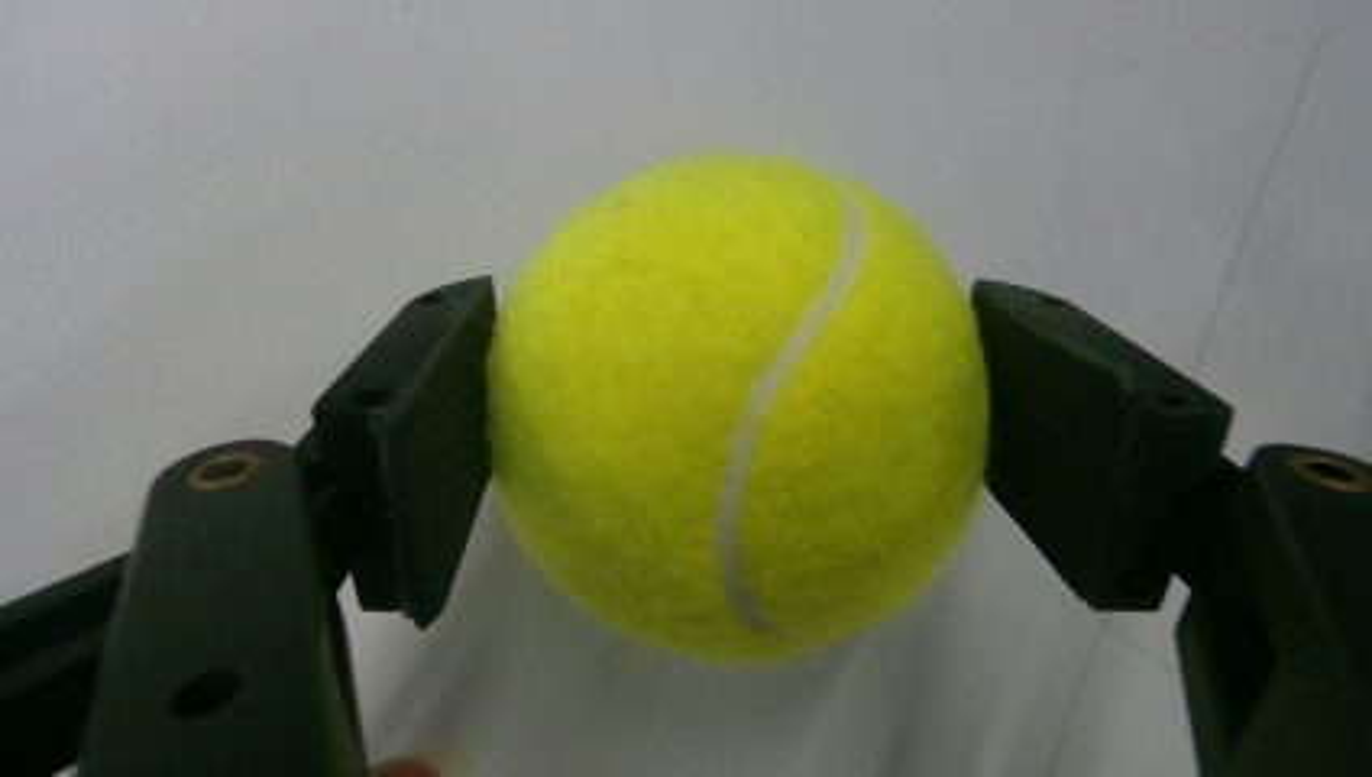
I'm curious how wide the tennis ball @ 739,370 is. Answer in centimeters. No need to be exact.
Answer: roughly 7 centimeters
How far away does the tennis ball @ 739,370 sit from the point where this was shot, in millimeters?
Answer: roughly 77 millimeters
